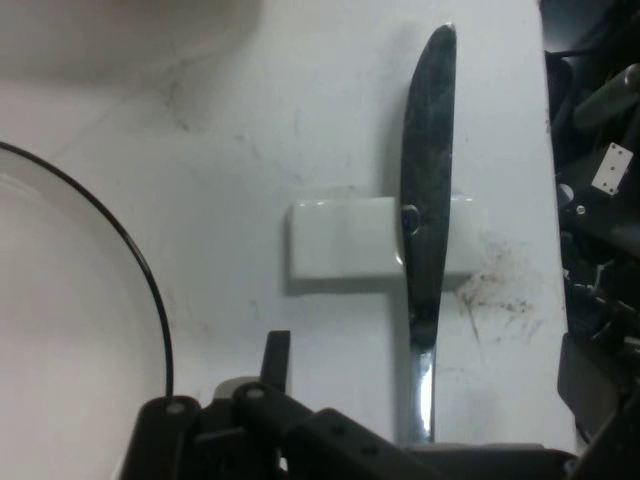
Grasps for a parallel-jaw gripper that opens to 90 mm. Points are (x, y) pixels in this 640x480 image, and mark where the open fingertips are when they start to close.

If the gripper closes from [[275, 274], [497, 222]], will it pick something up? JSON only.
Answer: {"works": true}

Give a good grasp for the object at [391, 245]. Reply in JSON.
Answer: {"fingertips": [[271, 267], [485, 187]]}

